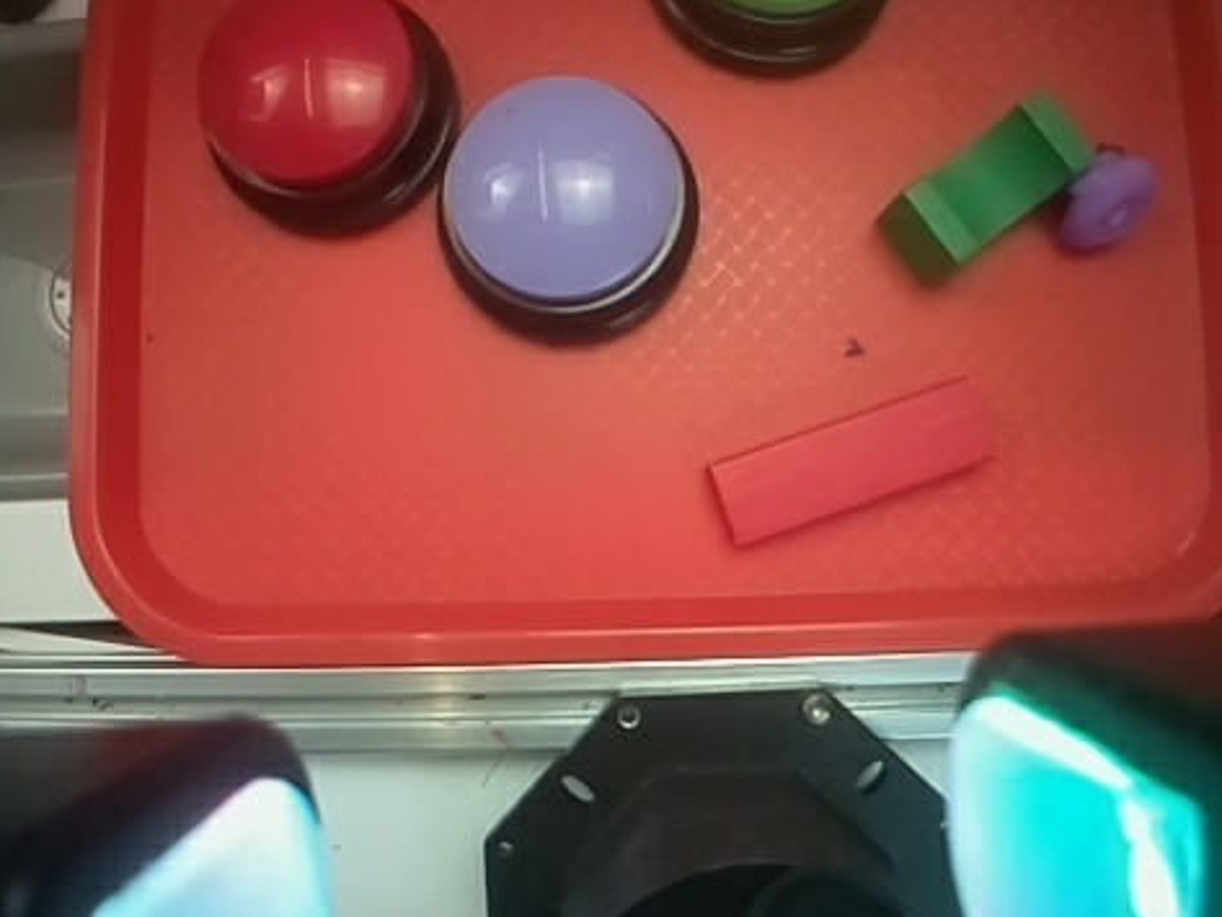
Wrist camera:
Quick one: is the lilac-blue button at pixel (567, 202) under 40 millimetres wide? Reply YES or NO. NO
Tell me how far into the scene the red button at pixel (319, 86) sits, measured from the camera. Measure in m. about 0.264 metres
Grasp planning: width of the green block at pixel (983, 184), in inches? about 1.2 inches
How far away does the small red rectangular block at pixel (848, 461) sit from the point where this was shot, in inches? about 11.0 inches
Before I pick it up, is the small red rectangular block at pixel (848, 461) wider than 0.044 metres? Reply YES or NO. NO
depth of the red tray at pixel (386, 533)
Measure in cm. about 28.8 centimetres
